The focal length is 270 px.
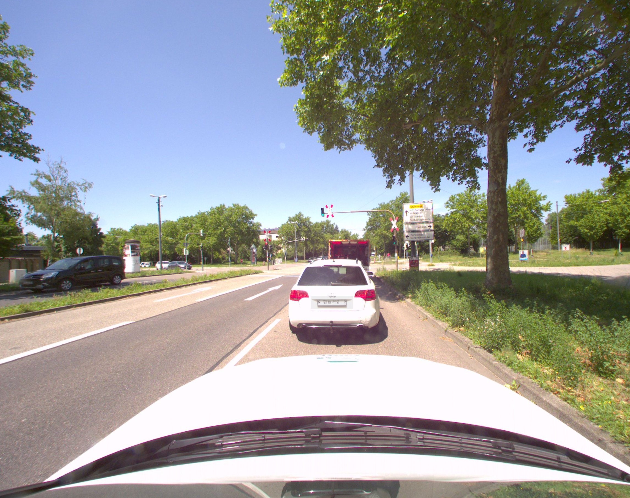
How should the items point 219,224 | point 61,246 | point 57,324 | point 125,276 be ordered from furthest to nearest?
1. point 219,224
2. point 61,246
3. point 125,276
4. point 57,324

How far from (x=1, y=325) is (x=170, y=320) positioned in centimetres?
399

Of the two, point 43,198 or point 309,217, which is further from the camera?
point 309,217

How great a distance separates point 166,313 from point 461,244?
6129 cm

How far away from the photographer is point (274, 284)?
1448 cm

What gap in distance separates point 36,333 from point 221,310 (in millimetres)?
3645

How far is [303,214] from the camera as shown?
7848 cm

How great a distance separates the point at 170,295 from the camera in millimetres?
11323

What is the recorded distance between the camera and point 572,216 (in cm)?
4595

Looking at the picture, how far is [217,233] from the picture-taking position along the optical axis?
2704 inches

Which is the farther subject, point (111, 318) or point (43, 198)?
point (43, 198)

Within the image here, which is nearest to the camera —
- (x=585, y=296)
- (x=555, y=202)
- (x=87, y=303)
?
(x=585, y=296)

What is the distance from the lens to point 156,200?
3928cm

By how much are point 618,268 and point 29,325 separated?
26.7m

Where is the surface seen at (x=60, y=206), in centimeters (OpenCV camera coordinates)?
(-2897, -482, 3287)

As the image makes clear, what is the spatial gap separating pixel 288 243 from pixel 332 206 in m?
51.2

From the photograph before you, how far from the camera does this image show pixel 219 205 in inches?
2834

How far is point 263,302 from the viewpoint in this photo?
8.74 metres

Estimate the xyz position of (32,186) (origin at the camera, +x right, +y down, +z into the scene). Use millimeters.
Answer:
(-31227, -6859, 32226)

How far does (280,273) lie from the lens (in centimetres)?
2498

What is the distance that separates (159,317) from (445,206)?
53.7 metres

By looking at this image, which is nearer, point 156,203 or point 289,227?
point 156,203

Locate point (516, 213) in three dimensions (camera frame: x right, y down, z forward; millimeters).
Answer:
(36296, -6337, 45224)
